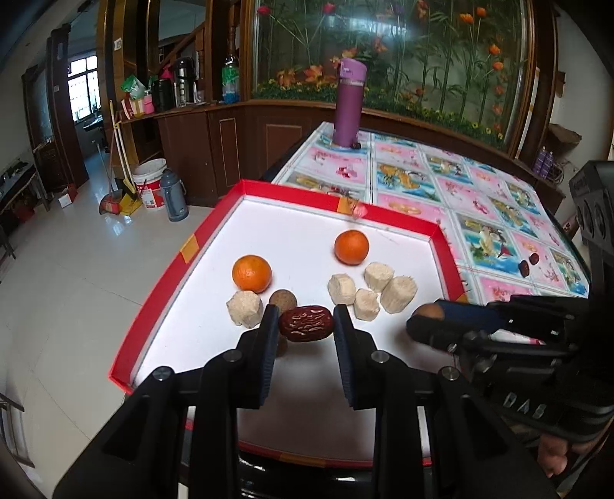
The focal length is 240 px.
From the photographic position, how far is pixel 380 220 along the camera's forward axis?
27.1cm

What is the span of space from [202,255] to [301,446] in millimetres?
183

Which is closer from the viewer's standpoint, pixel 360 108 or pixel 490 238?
pixel 490 238

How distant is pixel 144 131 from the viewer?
1.372 meters

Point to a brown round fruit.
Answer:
(283,301)

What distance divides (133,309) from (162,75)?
1.585 meters

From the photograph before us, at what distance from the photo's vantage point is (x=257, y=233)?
0.800 feet

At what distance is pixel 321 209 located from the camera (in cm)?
27.7

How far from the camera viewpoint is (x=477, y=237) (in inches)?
11.53

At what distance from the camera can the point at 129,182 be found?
1.445m

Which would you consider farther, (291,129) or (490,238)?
(291,129)

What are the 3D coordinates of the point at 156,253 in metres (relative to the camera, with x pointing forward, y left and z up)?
(1.207, 0.877, -0.004)

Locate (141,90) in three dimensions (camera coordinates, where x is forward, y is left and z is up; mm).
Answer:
(1017, 1102, 1096)

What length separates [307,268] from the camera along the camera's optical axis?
0.216 meters

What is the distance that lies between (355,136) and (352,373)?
0.540 meters

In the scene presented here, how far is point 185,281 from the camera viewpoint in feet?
0.617

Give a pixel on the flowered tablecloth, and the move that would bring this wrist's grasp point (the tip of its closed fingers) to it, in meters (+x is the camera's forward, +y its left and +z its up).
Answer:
[480,200], offset (0.258, -0.372, 0.146)

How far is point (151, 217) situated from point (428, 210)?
174.6 centimetres

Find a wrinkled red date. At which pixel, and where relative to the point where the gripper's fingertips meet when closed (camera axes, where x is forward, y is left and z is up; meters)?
(306, 324), offset (-0.023, -0.001, 0.001)

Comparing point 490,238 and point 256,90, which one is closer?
point 490,238

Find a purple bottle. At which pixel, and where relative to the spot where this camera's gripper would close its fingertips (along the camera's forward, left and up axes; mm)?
(349, 104), offset (309, -100, 362)

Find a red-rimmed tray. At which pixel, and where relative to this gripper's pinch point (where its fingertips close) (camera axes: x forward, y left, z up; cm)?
(165, 284), offset (3.1, 10.9, 1.0)
